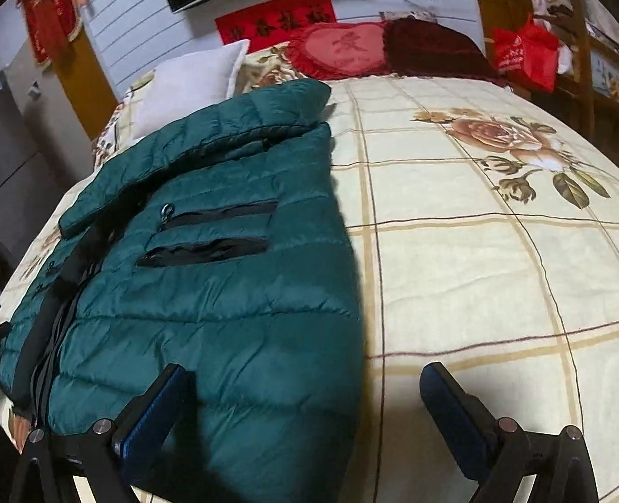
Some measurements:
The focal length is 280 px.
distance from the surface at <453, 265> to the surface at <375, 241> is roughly 5.1 cm
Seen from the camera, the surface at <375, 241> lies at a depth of 16.9 cm.
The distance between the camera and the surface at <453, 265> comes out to 14.1 cm.
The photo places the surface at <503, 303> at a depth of 11.5 cm.
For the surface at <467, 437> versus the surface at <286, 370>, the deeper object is the surface at <286, 370>.
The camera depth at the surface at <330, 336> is 10.0 cm.
